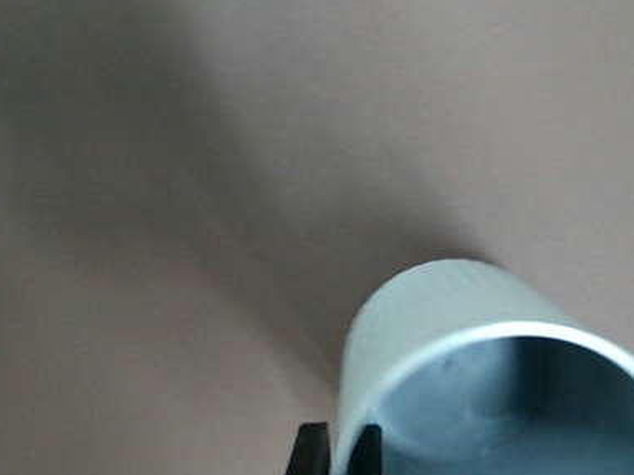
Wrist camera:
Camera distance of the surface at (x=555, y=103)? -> 0.230 meters
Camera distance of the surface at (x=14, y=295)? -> 0.253 meters
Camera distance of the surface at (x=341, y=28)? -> 0.240 meters
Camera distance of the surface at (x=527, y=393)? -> 0.214 meters
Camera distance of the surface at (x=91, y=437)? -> 0.249 meters
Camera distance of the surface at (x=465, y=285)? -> 0.192 meters
